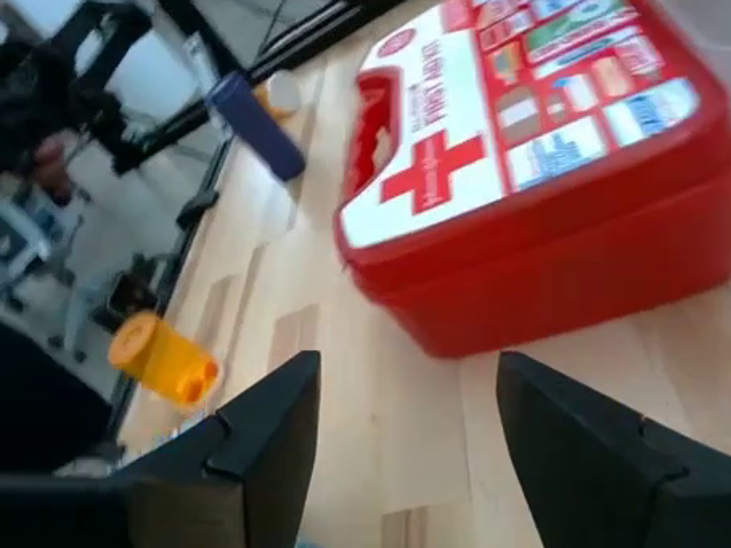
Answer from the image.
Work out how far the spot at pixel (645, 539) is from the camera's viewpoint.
6 centimeters
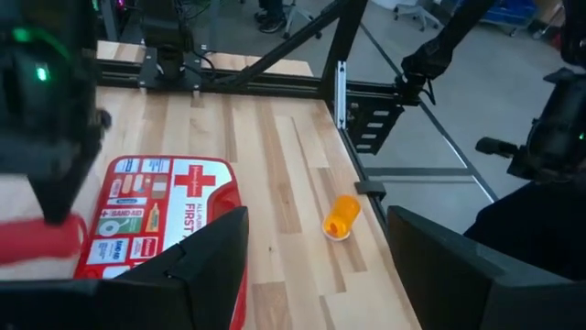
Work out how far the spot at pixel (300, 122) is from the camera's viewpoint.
67 centimeters
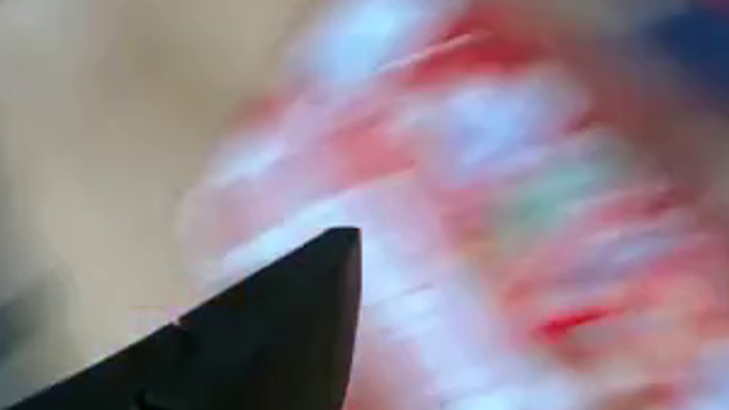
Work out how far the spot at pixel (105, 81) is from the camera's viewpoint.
52 centimeters
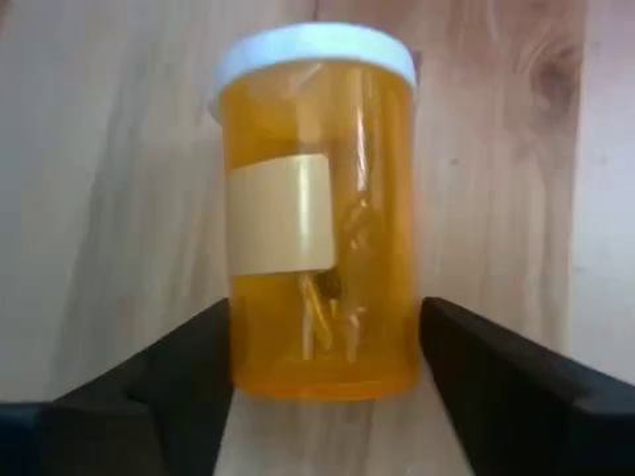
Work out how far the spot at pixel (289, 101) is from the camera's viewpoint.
8 centimeters
